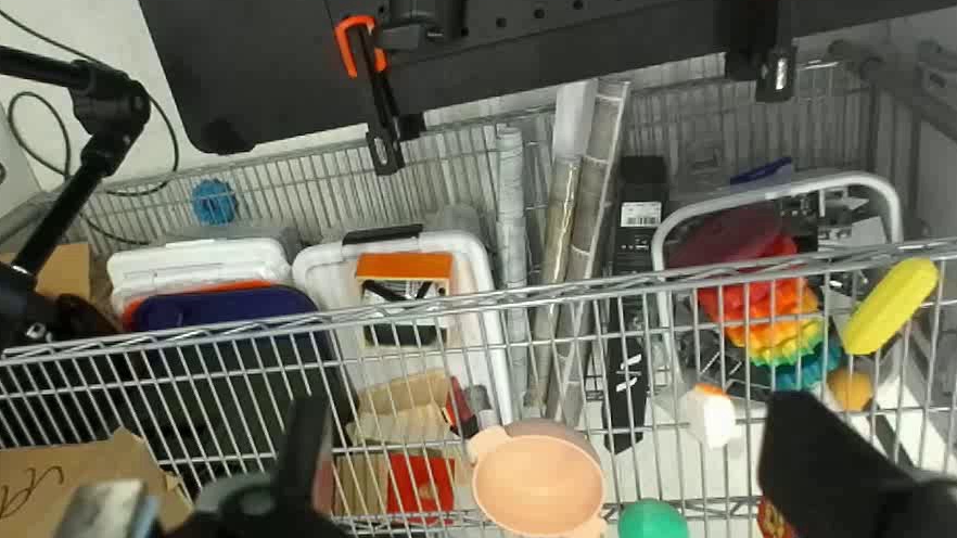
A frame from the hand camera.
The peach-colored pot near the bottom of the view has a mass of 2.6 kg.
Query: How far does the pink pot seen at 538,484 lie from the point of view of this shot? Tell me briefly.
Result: Close to 719 millimetres.
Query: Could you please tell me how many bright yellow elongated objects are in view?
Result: Just one
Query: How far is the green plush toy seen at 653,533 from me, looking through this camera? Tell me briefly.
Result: Estimated at 752 millimetres.
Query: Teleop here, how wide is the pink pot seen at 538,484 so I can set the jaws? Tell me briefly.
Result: 117 millimetres, roughly.
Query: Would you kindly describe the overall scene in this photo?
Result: The photo looks down on metal wire shelving or baskets filled with assorted items, including plastic containers, long rolls, cardboard and colorful objects. A large dark panel with clamps attached crosses the top of the view, and dark, blurry parts appear close to the camera at the bottom.
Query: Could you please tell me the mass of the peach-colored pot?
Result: The peach-colored pot has a mass of 2.6 kg.
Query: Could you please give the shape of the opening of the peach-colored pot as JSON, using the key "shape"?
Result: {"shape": "round"}
